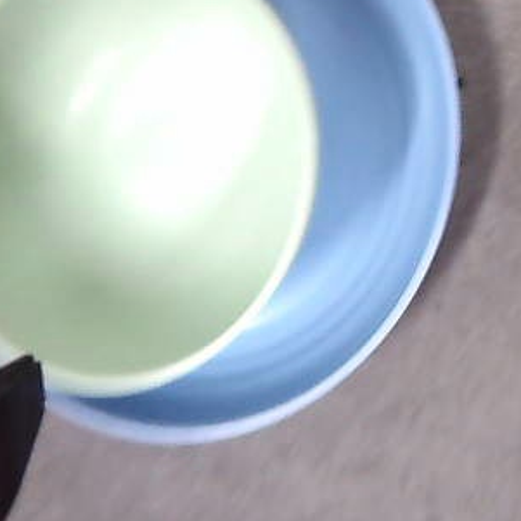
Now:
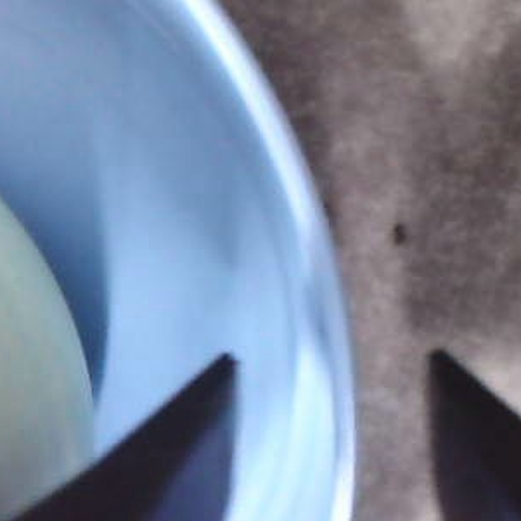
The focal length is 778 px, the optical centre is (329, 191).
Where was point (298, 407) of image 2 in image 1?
[417, 166]
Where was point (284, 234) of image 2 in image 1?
[413, 80]
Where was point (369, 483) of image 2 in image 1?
[447, 220]
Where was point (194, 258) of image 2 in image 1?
[360, 102]
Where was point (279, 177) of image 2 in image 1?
[414, 49]
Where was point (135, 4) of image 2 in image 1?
out of view
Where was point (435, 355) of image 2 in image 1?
on the gripper
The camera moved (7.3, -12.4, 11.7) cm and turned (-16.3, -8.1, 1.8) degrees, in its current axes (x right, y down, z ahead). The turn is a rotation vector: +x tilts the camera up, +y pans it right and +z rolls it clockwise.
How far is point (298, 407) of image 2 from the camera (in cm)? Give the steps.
Match in image 1: (417, 166)
Lens distortion: small
Without the rotation = (417, 166) rotated by (16.3, 8.1, -1.8) degrees = (535, -73)
Shift in y = -73 − 407 = -480 px
Pixels from centre = -73 − 191 = -264 px
Depth = (focal length × move down − pixels from centre × move ahead) / shift = (778 × (-12.4) − (-264) × 11.7) / (-480) = (-9647.2 − (-3088.8)) / (-480) = -6558.4 / (-480) = 13.7 cm
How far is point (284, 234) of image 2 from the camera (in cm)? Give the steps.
Match in image 1: (413, 80)
Lens distortion: small
Without the rotation = (413, 80) rotated by (16.3, 8.1, -1.8) degrees = (533, -174)
Shift in y = -174 − 234 = -408 px
Pixels from centre = -174 − 191 = -365 px
Depth = (focal length × move down − pixels from centre × move ahead) / shift = (778 × (-12.4) − (-365) × 11.7) / (-408) = (-9647.2 − (-4270.5)) / (-408) = -5376.7 / (-408) = 13.2 cm
